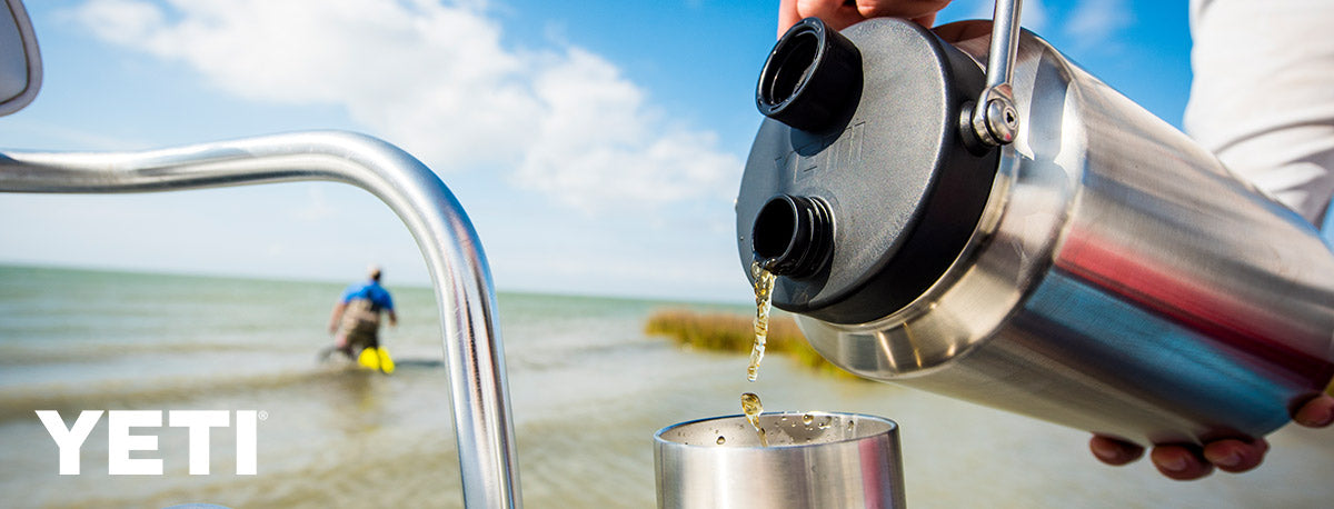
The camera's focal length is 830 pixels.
The black screw cap lies at roughly 14.6 in from the camera.
The depth of the jug spout is 14.2 in.
Measured point to point, the jug spout seen at <793, 235> and the black jug lid seen at <862, 168> are 1.7 in apart.
The vector from the black screw cap seen at <809, 78> to the surface at <832, 260> has a length of 3.2 in.
The black jug lid is at a depth of 14.4 in.
Taking depth into account, the surface at <1037, 296> and the surface at <887, 102> are 4.3 in apart.
Judging by eye, the surface at <887, 102> is 14.5 in from the camera.
